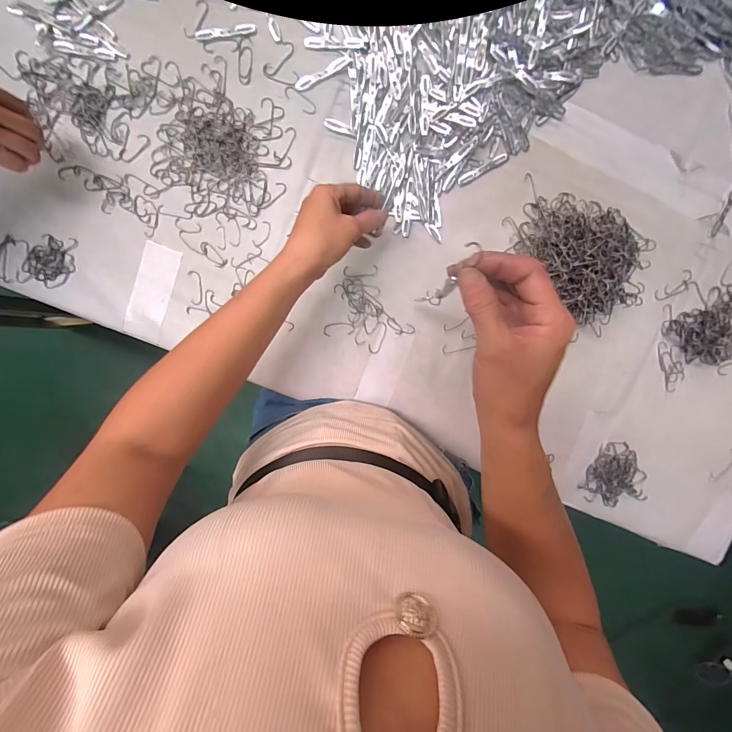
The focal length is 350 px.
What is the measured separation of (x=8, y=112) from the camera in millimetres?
330

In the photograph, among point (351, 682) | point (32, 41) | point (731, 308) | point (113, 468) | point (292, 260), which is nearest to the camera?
point (351, 682)

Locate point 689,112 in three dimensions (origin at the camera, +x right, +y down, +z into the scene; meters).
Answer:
(0.404, -0.316, 0.432)

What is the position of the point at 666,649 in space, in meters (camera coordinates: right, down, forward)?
(1.214, 1.145, 1.402)

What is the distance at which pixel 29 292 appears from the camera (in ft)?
1.416

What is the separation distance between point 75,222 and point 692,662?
2.394 metres

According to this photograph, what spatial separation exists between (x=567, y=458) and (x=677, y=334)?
215 millimetres

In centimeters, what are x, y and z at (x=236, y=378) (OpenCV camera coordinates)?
(-11.5, 1.1, 30.6)

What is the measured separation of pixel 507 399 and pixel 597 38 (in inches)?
19.23

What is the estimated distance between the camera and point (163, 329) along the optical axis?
441 mm

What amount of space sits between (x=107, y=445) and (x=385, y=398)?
11.65 inches

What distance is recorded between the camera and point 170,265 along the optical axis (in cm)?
43.2

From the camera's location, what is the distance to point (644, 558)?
1412 mm

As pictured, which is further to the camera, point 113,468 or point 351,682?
point 113,468

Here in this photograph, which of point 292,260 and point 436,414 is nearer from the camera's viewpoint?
point 292,260

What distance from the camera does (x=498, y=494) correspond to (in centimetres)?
27.1

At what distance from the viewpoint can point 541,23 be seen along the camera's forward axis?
39.8cm

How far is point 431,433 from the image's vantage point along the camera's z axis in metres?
0.455

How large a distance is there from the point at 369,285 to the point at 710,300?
17.68 inches

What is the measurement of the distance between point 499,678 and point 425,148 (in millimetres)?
478

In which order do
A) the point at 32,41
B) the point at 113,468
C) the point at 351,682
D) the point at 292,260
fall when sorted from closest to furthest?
the point at 351,682 → the point at 113,468 → the point at 292,260 → the point at 32,41

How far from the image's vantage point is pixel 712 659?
141.4 cm
